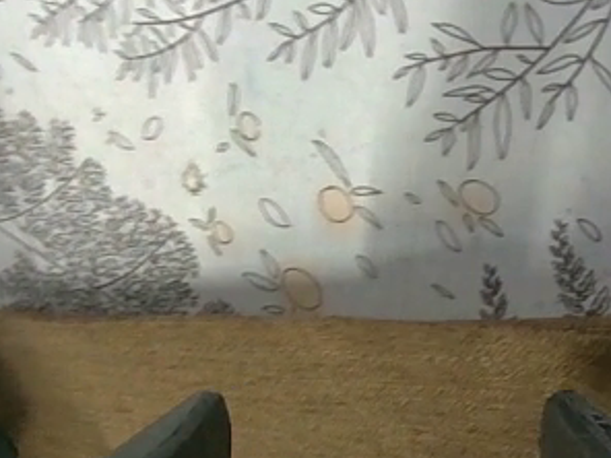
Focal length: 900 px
Checking the surface at (465, 58) against the surface at (155, 242), the one with less depth is the surface at (465, 58).
From the camera, the surface at (302, 273) is more distant than the surface at (354, 40) by 3 cm.
The vector from the surface at (302, 273) to the surface at (155, 242) has a length of 5 cm.
Behind the surface at (562, 25), at a greater camera distance, sits the surface at (211, 60), by 5 cm.
The estimated depth of the surface at (605, 320) from the camera is 15 cm.
The surface at (605, 320) lies at a distance from the surface at (465, 58) of about 5 cm.
